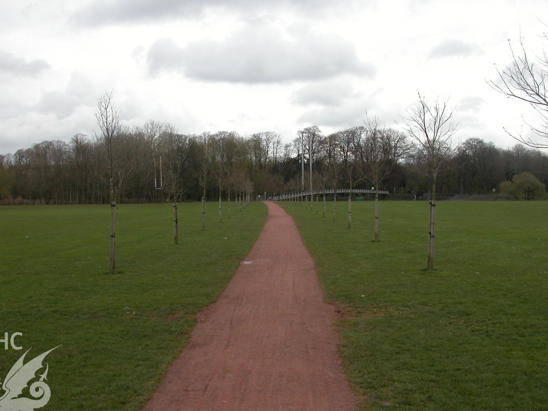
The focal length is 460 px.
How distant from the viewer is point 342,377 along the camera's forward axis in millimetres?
5894

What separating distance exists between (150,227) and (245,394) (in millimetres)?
27581

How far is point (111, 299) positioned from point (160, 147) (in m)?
71.1

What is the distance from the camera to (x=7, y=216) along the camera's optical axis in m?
46.0

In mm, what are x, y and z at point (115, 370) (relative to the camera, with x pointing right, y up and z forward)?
(-2103, -2187, 6179)

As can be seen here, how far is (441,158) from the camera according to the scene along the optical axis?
14236 millimetres

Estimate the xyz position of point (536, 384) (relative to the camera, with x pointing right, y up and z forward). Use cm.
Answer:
(313, -213, 530)

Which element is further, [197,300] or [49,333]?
[197,300]

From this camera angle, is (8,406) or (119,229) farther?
(119,229)

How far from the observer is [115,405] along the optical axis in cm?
512

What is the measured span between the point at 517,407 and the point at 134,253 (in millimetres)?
15990

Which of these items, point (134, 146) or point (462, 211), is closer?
point (462, 211)

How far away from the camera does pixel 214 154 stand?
58243 millimetres

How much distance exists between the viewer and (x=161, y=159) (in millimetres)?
53539

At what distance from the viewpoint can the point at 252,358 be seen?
668cm

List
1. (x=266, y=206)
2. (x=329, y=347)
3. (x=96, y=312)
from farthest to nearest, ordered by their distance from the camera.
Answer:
(x=266, y=206) > (x=96, y=312) > (x=329, y=347)

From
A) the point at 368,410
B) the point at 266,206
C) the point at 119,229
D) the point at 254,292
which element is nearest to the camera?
the point at 368,410

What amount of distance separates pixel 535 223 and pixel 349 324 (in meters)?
28.8

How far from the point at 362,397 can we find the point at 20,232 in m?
27.7

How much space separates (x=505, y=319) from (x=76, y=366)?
712 cm

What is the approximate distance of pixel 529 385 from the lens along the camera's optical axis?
5274 mm

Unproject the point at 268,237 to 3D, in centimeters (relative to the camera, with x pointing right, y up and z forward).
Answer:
(-25, -167, 2404)

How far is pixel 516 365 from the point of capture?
595cm
